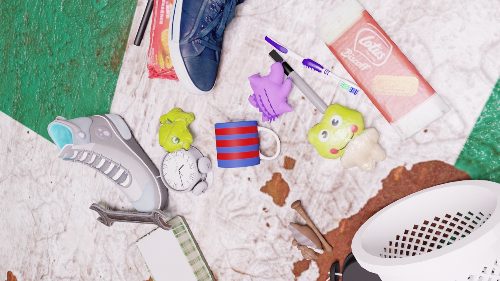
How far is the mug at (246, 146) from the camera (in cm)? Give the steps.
Opposite edges: (216, 143), (280, 143)
True size across the view ~ 11.2 cm
Size in pixels = 280 - 216 = 64 px
Focal length ~ 360 px
Distance = focal length * true size / size in pixels = 360 * 11.2 / 64 = 63.0 cm
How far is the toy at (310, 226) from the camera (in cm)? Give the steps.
Opposite edges: (295, 200), (330, 252)
True size across the view ~ 10.5 cm
Size in pixels = sqrt((330 - 295)**2 + (252 - 200)**2) = 63 px
Distance = focal length * true size / size in pixels = 360 * 10.5 / 63 = 60.0 cm
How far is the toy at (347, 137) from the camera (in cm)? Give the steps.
Opposite edges: (323, 112), (375, 166)
True size across the view ~ 11.6 cm
Size in pixels = sqrt((375 - 323)**2 + (166 - 112)**2) = 75 px
Distance = focal length * true size / size in pixels = 360 * 11.6 / 75 = 55.7 cm
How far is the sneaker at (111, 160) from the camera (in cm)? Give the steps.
Opposite edges: (49, 123), (166, 203)
True size across the view ~ 27.9 cm
Size in pixels = sqrt((166 - 49)**2 + (203 - 123)**2) = 142 px
Distance = focal length * true size / size in pixels = 360 * 27.9 / 142 = 70.7 cm
